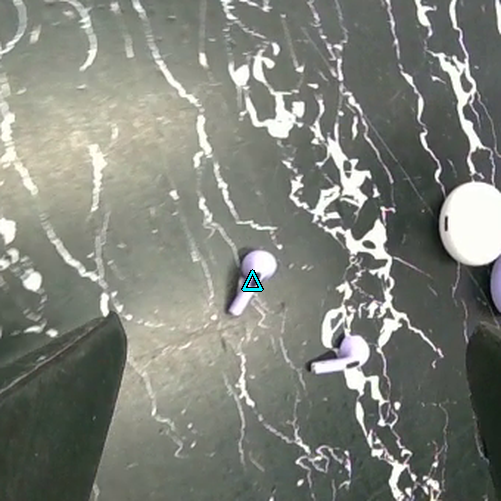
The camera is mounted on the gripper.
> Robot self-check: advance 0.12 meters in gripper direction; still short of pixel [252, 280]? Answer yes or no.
no
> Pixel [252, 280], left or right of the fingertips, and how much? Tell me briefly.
From here, 0.020 meters to the left.
